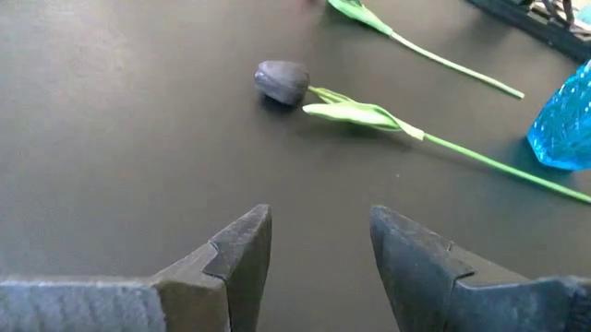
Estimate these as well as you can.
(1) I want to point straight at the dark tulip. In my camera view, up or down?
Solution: Up.
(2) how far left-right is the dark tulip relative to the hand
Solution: Left: 0.023m.
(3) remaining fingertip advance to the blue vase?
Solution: 0.171m.
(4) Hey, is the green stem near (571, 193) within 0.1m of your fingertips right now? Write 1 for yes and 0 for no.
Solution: 0
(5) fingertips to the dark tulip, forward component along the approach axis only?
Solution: 0.145m.
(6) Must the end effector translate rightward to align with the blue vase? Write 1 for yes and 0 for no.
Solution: 1
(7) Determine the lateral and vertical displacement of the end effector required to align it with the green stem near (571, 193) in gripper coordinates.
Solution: Right: 0.240m and down: 0.059m.
